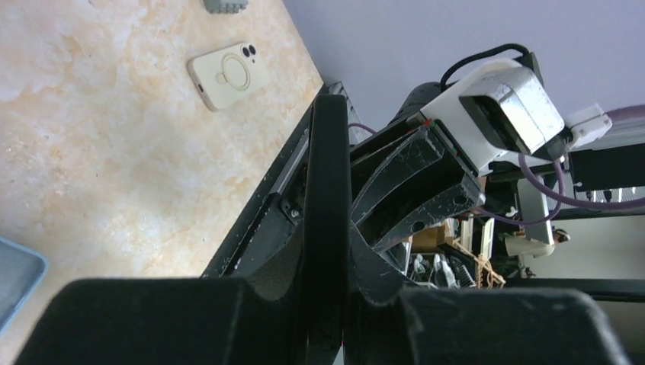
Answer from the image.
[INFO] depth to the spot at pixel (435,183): 219 mm
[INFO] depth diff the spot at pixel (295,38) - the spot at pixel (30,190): 396 mm
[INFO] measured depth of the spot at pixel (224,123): 489 mm
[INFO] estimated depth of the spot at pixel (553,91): 682 mm
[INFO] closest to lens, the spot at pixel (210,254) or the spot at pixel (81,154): the spot at pixel (81,154)
